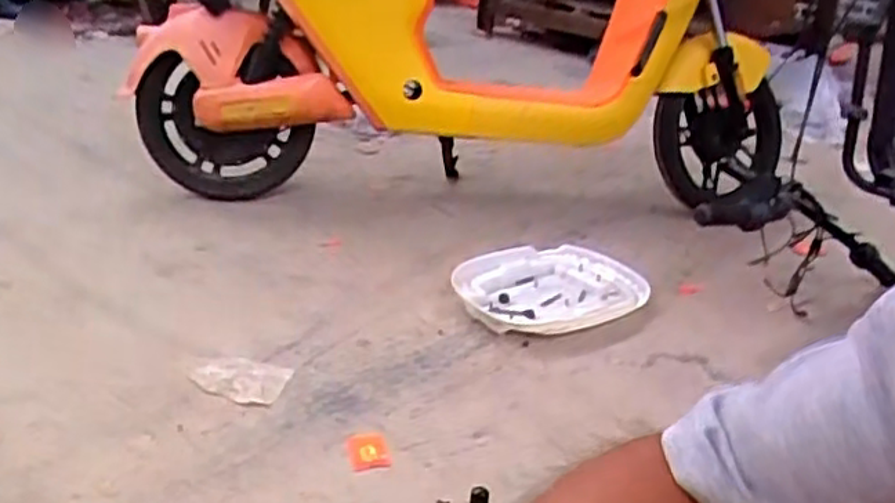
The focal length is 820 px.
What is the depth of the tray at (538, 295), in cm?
157.3
